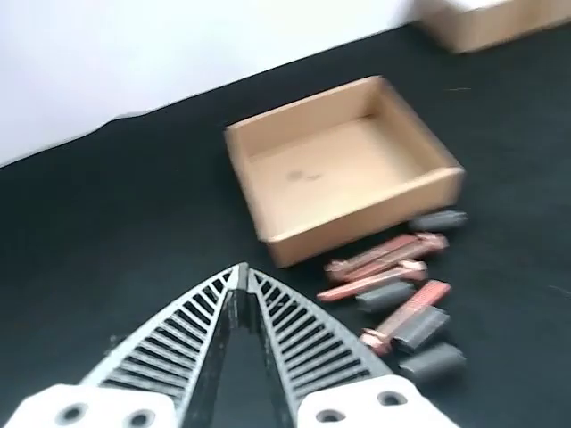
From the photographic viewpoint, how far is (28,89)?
44.1 centimetres

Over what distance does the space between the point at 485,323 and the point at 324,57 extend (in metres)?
0.36

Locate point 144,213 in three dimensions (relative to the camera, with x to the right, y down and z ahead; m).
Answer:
(-0.120, 0.005, 0.370)

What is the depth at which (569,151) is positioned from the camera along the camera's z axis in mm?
362

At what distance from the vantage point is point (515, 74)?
43.9cm

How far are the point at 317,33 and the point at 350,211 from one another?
30.3 centimetres

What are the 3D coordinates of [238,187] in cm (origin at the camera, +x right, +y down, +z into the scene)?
(-3.5, -1.9, 38.0)

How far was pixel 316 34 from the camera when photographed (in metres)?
0.51

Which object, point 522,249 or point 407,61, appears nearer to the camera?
point 522,249

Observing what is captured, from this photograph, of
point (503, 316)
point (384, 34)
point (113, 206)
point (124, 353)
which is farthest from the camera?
point (384, 34)

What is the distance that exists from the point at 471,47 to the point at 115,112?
1.388ft

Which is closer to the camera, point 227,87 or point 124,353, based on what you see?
point 124,353

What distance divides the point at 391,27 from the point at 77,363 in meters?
0.52

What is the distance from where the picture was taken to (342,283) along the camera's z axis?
0.30 m

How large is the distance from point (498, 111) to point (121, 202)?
378 millimetres

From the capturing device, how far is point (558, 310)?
275 mm

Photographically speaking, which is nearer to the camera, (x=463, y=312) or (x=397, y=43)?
(x=463, y=312)

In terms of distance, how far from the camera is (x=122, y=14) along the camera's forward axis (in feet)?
1.39

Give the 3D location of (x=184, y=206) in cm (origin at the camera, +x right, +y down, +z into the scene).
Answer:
(-8.4, -0.2, 37.1)

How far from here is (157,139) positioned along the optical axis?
440mm

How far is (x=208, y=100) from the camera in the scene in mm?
479

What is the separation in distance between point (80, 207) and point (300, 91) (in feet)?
0.86

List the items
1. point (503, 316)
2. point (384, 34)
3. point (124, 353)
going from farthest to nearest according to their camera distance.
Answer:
point (384, 34)
point (503, 316)
point (124, 353)
